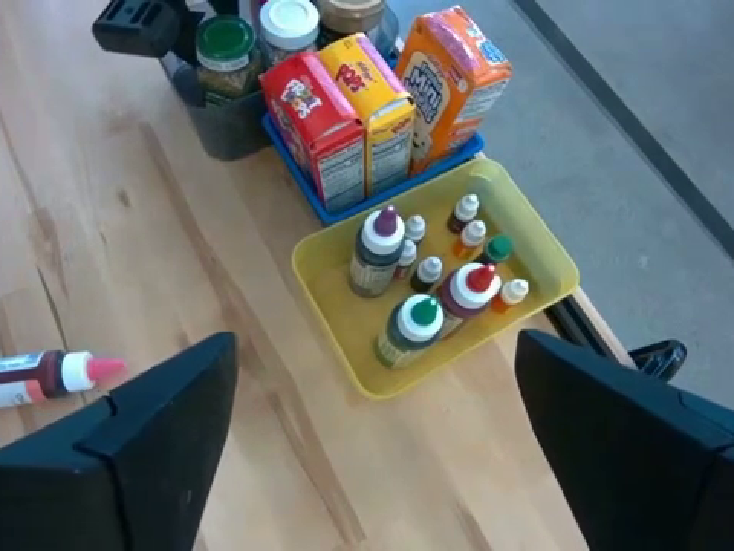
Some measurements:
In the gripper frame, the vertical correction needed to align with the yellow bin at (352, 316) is 120 millimeters down.
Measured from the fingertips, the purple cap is 219 millimeters away.
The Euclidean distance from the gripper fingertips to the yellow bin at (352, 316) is 301 millimeters.
